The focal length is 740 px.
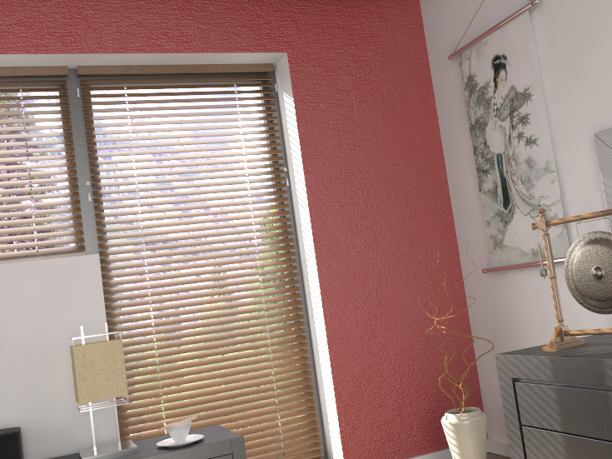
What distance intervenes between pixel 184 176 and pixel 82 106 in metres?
0.57

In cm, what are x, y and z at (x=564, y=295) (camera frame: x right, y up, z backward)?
(110, -28, -310)

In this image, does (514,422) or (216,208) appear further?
(216,208)

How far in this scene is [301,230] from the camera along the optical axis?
12.1 ft

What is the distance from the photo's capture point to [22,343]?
9.69 ft

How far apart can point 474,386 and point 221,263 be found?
143cm

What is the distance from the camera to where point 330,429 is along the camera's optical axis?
3583mm

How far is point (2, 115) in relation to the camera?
3296mm

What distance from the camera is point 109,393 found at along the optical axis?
2.76 m

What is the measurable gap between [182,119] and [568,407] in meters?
2.25

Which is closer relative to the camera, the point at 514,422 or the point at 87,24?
the point at 514,422

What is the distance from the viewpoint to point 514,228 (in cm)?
335

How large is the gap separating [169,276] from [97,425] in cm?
76

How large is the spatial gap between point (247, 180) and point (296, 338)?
0.82m

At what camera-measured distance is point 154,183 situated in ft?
11.7

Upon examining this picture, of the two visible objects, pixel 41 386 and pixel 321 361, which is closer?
pixel 41 386

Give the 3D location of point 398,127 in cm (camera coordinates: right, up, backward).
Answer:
(48, 52, -380)

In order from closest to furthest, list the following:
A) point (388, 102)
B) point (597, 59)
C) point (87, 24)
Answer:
point (597, 59), point (87, 24), point (388, 102)

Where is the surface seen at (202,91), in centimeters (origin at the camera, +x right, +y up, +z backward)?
(-52, 69, -371)

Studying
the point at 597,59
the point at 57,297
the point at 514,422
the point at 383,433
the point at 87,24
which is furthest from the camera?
the point at 383,433

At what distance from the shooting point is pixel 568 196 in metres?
3.02

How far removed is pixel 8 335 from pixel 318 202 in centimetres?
150

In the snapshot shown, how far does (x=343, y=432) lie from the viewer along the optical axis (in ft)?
11.4
